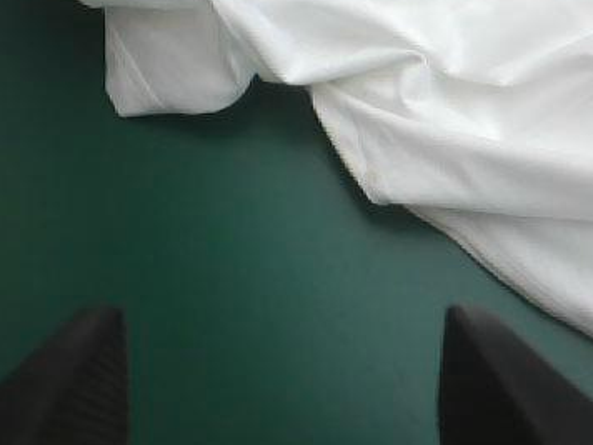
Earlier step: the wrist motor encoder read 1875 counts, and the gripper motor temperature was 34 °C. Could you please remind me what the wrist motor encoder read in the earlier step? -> The wrist motor encoder read 1875 counts.
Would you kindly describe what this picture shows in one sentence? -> A crumpled piece of white fabric lies on a plain dark green surface, with two dark, blurry gripper fingers at the bottom corners of the view.
The point located at [487, 55] is it farther from camera than the spot at pixel [44, 397]? (yes/no) -> Yes
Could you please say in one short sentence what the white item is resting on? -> The white fabric is resting on a dark green surface.
What's the distance from my viewpoint to the spot at pixel [239, 200], in meters? Reply in plain English. -> The spot at pixel [239, 200] has a depth from the camera of 0.349 m.
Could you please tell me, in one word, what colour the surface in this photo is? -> Green
